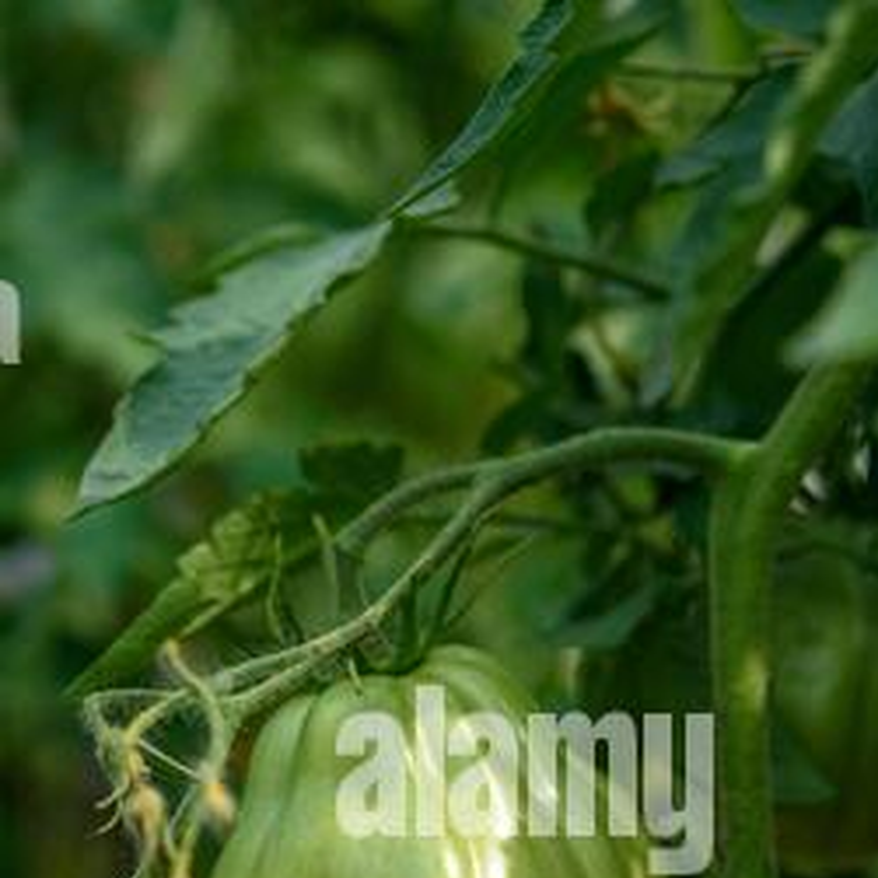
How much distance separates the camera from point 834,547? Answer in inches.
Point 834,547 sits about 35.8 in away.

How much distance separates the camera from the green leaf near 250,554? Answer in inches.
The green leaf near 250,554 sits about 33.4 in away.

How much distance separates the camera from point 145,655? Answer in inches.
Point 145,655 sits about 32.9 in away.

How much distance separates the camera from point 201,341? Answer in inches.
Point 201,341 sits about 33.1 in away.

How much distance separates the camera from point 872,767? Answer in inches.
Point 872,767 sits about 36.8 in away.

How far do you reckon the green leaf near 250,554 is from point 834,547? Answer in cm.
The distance is about 11.8 cm.

